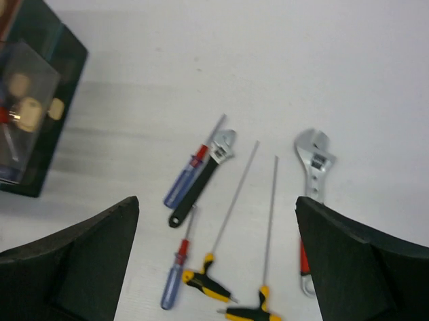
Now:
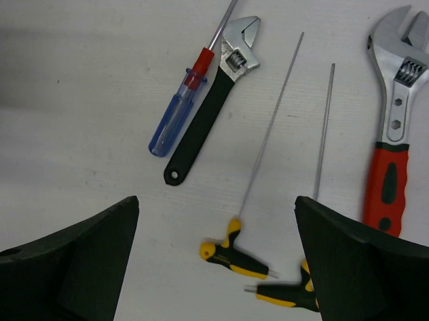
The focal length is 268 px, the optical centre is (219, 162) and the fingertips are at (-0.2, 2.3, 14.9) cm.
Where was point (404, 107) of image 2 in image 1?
[318, 181]
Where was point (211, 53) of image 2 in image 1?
[206, 147]
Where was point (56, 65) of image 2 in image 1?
[113, 150]
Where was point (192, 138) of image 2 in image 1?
[189, 196]
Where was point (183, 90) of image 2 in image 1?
[188, 167]
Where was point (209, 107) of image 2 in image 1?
[202, 177]
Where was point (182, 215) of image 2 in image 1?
[176, 249]
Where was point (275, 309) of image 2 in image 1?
out of view
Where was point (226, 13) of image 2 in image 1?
[215, 127]
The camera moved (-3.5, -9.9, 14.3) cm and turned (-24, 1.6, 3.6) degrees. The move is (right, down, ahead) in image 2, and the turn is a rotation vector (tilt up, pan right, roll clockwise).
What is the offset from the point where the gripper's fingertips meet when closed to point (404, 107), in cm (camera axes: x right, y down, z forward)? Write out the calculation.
Same point in image 1: (318, 181)
Lens distortion: small
With the camera's turn undone = (318, 181) rotated by (24, -1.6, -3.6) degrees = (313, 59)
Disparity in x = 313 - 404 = -91 px
Pixels from centre = 313 - 219 = 94 px
Depth = (focal length * move right - pixels from centre * move ahead) / disparity = (268 * (-3.5) - 94 * 14.3) / (-91) = (-938 - 1344.2) / (-91) = -2282.2 / (-91) = 25.1 cm
Right of the camera: about 17.7 cm
Down from the camera: about -5.3 cm
From the fingertips = (right, down, depth) - fingertips = (17.7, -5.3, 25.1) - (-0.2, 2.3, 14.9) = (17.9, -7.6, 10.2) cm
Between the fingers? no
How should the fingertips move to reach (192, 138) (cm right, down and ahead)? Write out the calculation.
Same point in image 1: (189, 196)
Lens distortion: small
With the camera's turn undone = (189, 196) rotated by (24, -1.6, -3.6) degrees = (179, 83)
Disparity in y = 83 - 138 = -55 px
Pixels from centre = 83 - 162 = -79 px
Depth = (focal length * move down - pixels from centre * move ahead) / disparity = (268 * (-9.9) - (-79) * 14.3) / (-55) = (-2653.2 - (-1129.7)) / (-55) = -1523.5 / (-55) = 27.7 cm
Right of the camera = (x - centre x) * depth / focal length = (192 - 219) * 27.7 / 268 = -2.8 cm
Down from the camera = (y - centre y) * depth / focal length = (138 - 162) * 27.7 / 268 = -2.5 cm
From the fingertips = (right, down, depth) - fingertips = (-2.8, -2.5, 27.7) - (-0.2, 2.3, 14.9) = (-2.6, -4.8, 12.8) cm
Between the fingers? no
